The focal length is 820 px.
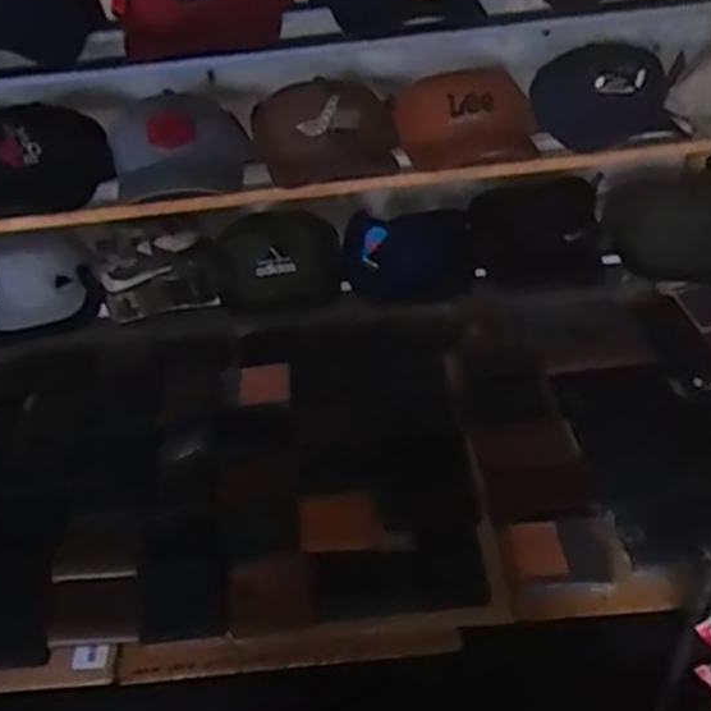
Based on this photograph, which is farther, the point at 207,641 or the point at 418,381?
the point at 418,381

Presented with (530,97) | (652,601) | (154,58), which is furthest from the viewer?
(530,97)

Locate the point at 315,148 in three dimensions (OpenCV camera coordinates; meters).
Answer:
(-0.053, -0.269, 1.059)

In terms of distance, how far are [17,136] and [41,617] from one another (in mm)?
635

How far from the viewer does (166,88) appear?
113.4cm

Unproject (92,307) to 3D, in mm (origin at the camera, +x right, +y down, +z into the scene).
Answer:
(-387, -71, 1186)

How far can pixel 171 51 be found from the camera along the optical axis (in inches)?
35.44

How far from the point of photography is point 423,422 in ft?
4.110

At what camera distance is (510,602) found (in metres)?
1.043

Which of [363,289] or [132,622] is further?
[363,289]

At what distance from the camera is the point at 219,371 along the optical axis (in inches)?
55.86

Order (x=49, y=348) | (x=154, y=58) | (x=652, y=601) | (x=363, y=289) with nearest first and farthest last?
1. (x=154, y=58)
2. (x=652, y=601)
3. (x=363, y=289)
4. (x=49, y=348)

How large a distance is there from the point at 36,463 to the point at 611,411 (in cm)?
88.2

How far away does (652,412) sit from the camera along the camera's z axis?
1200mm

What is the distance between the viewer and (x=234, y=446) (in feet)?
4.035

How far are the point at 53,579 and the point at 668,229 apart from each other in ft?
3.351

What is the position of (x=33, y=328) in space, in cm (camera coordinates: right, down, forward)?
(-46.3, -4.0, 115.8)

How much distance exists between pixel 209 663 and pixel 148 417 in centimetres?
40.8

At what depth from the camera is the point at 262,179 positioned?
1071mm

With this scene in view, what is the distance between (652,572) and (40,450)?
35.86 inches

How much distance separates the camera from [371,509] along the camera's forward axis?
1.146 m

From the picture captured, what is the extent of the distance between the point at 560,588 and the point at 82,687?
0.605m

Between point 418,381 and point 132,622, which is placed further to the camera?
point 418,381
